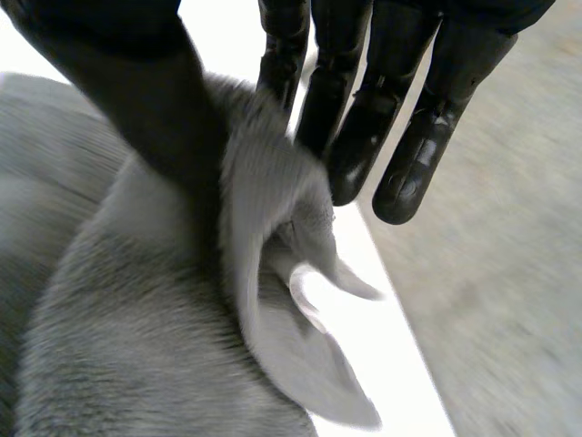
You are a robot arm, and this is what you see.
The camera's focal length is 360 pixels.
Could you work out the distance between pixel x=396, y=339 and pixel x=544, y=318 in cm? Leave out the unit. 20.5
Along the viewing direction, how far away is pixel x=544, y=318 in cm? Leave out the unit. 49.6
depth from camera for pixel x=576, y=218
Answer in cm. Leave out the unit. 49.6
What is the depth value of pixel x=552, y=255 in cm? Leave out the unit. 50.4
